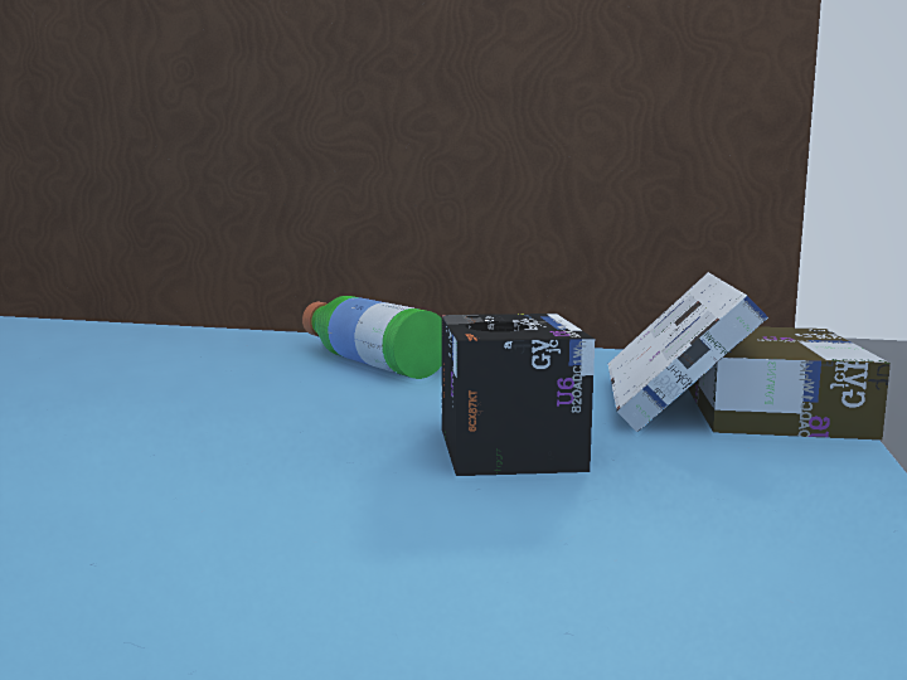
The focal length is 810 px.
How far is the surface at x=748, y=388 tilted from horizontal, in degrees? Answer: 90°
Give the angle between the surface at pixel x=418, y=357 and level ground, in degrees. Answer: 90°
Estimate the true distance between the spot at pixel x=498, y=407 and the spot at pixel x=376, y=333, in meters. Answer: 0.22 m
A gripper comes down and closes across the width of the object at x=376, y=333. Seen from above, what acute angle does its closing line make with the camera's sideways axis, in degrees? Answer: 38°
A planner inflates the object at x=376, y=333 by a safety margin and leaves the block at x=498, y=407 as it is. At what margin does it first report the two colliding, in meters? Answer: 0.12 m
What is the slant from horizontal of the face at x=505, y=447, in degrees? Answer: 90°
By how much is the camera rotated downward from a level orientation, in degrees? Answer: 10°
